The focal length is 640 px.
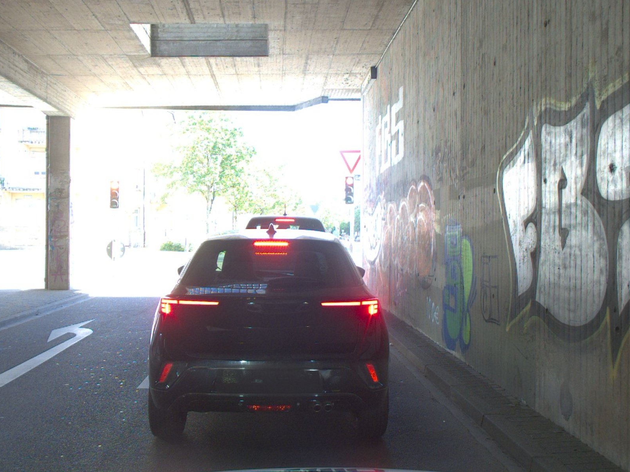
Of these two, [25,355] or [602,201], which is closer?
[602,201]

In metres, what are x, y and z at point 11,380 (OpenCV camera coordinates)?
(-3.11, 1.41, 6.45)

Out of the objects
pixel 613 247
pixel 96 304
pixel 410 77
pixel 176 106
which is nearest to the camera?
pixel 613 247

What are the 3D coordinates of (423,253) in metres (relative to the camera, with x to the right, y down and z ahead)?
(1.62, 0.25, 9.52)

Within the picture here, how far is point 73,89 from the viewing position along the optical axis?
14.9 m

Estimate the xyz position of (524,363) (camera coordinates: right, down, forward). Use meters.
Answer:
(1.86, 1.08, 5.68)

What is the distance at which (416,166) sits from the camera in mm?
9958

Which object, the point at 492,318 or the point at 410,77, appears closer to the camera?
the point at 492,318

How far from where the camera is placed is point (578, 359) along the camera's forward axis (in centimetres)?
472

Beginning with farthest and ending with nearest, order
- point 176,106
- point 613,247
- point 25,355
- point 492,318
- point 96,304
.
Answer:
point 176,106 > point 96,304 > point 25,355 > point 492,318 > point 613,247

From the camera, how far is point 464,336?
24.4 ft

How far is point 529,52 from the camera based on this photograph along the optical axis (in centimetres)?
566

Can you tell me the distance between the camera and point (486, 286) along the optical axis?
6.73 metres

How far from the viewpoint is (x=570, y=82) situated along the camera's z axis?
15.9 ft

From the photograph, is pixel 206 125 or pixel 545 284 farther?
pixel 206 125

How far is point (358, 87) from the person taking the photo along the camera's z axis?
50.8 ft

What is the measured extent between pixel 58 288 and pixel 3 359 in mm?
7998

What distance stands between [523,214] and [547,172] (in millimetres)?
571

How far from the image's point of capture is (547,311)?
5.21m

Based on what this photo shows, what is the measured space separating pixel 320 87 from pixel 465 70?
828cm

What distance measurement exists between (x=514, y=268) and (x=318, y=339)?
8.21 feet

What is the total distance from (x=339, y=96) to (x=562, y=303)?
12305 mm

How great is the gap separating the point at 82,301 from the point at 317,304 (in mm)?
10847
